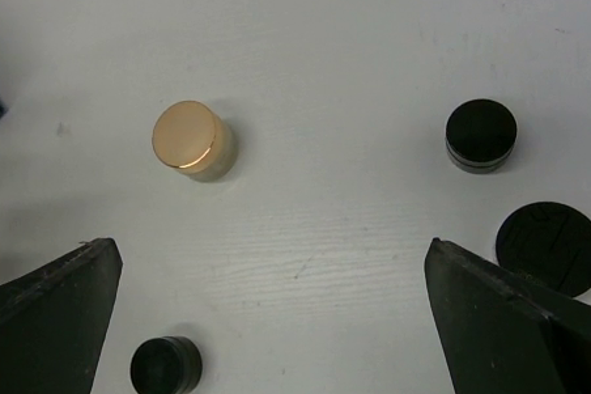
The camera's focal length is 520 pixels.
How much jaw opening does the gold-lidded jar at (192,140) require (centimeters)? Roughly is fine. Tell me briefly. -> 7 cm
